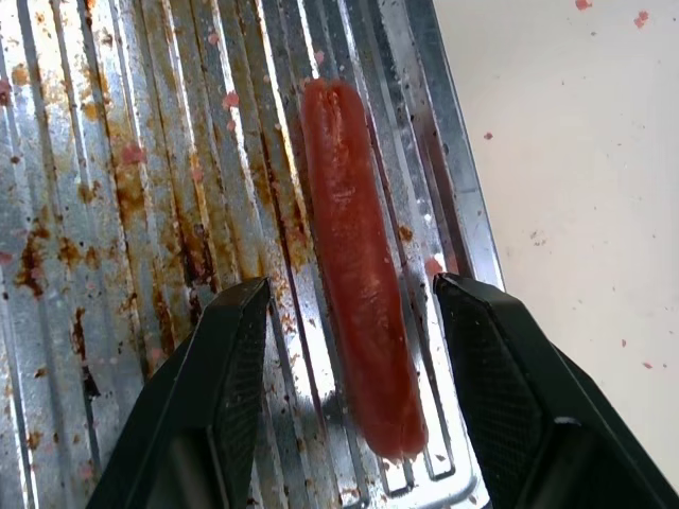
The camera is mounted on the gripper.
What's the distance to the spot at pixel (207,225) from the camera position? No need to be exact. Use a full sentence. The spot at pixel (207,225) lies at roughly 11 cm from the camera.
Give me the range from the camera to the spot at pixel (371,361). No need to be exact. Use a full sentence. The camera is separated from the spot at pixel (371,361) by 10 cm.
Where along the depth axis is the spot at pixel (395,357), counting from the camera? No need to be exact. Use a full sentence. From the viewpoint of this photo, the spot at pixel (395,357) is 10 cm away.
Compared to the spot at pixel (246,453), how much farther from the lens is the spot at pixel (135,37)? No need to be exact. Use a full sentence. The spot at pixel (135,37) is more remote from the camera than the spot at pixel (246,453) by 3 cm.
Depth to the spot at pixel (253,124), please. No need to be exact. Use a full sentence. From where the picture was taken, the spot at pixel (253,124) is about 12 cm away.
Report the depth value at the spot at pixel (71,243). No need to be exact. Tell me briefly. The spot at pixel (71,243) sits 10 cm from the camera.
